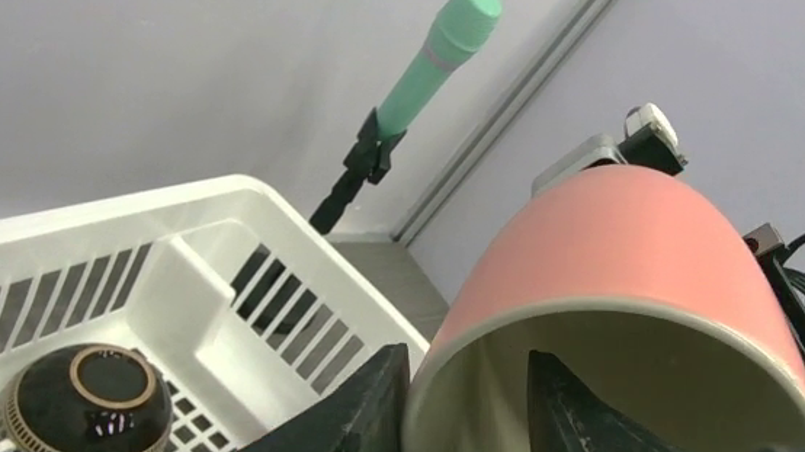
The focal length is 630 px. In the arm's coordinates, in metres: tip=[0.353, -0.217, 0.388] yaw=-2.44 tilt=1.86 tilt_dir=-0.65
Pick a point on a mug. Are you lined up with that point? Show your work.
Mug: at (615, 282)
Spot straight below the gripper: (463, 360)
Gap right in the image ≈ 0.000 m
Gap up in the image ≈ -0.028 m (measured in the arm's xy plane; from this camera angle, the point appears above the landing spot)
Image right, in the arm's axes = (cos(yaw), sin(yaw)) = (cos(-2.44), sin(-2.44)) = (-0.764, -0.645)
Image up, in the arm's axes = (-sin(yaw), cos(yaw)) = (0.645, -0.764)
Move = gap right × image right + gap up × image up = 0.000 × (-0.764, -0.645) + (-0.028) × (0.645, -0.764) = (-0.018, 0.021) m
Target = tip + move = (0.353, -0.217) + (-0.018, 0.021) = (0.335, -0.196) m
Length of the move = √((-0.018)² + 0.021²) = 0.028 m
Lined up (within 0.02 m)? 0.028 ≥ 0.02, so no
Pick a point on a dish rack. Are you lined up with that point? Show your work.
Dish rack: at (170, 273)
Spot straight below the gripper: (463, 360)
Gap right in the image ≈ -0.104 m
Gap up in the image ≈ 0.313 m
Image right, in the arm's axes = (cos(yaw), sin(yaw)) = (cos(-2.44), sin(-2.44)) = (-0.764, -0.645)
Image up, in the arm's axes = (-sin(yaw), cos(yaw)) = (0.645, -0.764)
Move = gap right × image right + gap up × image up = -0.104 × (-0.764, -0.645) + 0.313 × (0.645, -0.764) = (0.281, -0.172) m
Target = tip + move = (0.353, -0.217) + (0.281, -0.172) = (0.634, -0.389) m
Length of the move = √(0.281² + (-0.172)²) = 0.329 m
Lined up (within 0.02 m)? 0.329 ≥ 0.02, so no
